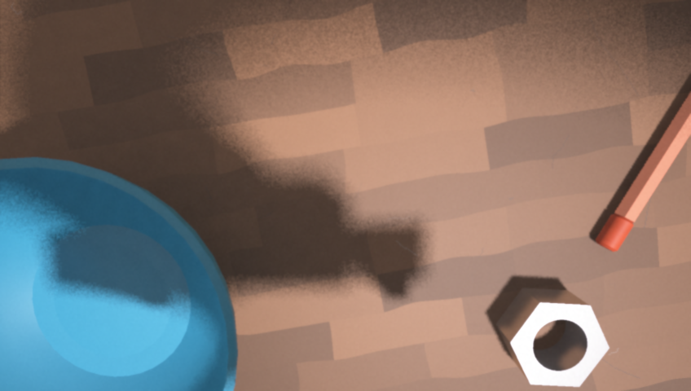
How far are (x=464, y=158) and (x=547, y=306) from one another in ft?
0.21

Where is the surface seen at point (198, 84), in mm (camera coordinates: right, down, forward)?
(-56, -43, 170)

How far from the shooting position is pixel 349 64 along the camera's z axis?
0.556 ft

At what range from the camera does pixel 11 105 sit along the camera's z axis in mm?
172

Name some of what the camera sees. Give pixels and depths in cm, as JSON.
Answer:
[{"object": "bowl", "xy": [105, 287], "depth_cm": 17.7}, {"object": "nut", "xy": [567, 351], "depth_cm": 17.6}]

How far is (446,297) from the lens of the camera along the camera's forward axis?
0.18m

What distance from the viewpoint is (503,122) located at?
172mm

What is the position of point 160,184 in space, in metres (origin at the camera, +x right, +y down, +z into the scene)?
(-0.073, -0.004, 0.176)

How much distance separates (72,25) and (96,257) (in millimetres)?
89

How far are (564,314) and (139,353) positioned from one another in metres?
0.17

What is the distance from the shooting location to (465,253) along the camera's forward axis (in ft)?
0.59

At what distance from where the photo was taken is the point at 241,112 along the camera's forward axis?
6.77 inches

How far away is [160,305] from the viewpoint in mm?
178

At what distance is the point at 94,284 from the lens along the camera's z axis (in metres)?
0.18

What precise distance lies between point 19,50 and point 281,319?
14.5 cm
